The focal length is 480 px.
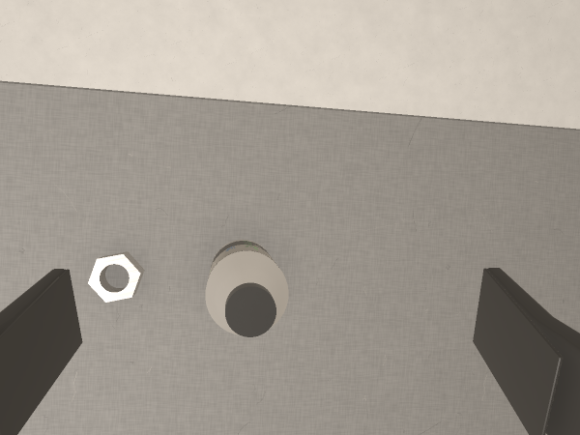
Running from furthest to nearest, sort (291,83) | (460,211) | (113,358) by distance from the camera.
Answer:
(291,83) > (460,211) > (113,358)

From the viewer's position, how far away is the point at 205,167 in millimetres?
441

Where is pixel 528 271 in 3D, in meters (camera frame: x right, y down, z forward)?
(0.242, 0.054, 0.486)

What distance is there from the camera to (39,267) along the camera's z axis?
1.396 ft

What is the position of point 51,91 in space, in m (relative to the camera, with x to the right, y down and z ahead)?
(-0.208, -0.110, 0.422)

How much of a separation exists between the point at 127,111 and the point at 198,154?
0.072 metres

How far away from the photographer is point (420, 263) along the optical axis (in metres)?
0.471

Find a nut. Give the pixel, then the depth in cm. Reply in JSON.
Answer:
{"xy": [101, 281], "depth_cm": 41.8}

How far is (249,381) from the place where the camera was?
45.3 cm

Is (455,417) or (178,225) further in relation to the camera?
(455,417)

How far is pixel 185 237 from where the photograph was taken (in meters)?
0.441

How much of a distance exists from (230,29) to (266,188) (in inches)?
38.71

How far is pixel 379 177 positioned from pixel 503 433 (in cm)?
29.3

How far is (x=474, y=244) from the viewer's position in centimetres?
47.7

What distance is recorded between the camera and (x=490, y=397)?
0.485 metres

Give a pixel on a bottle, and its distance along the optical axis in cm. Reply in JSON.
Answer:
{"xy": [249, 297], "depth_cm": 28.0}

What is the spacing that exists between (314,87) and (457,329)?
3.214ft

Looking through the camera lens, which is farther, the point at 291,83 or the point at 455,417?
the point at 291,83

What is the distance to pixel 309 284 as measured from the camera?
1.500 feet
